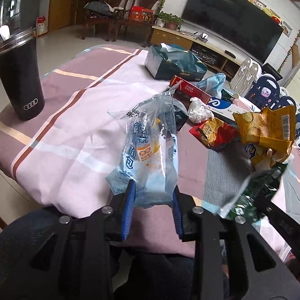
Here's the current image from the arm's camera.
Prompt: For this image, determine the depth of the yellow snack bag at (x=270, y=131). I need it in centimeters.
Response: 17.4 cm

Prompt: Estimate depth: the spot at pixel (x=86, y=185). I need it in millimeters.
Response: 154 mm

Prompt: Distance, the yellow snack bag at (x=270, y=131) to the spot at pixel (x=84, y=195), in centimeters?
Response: 29.6 cm

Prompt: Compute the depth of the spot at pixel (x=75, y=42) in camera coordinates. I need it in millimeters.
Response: 1647 mm

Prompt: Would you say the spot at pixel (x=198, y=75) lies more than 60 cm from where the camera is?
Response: no

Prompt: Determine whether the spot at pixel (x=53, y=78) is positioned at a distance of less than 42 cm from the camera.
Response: yes

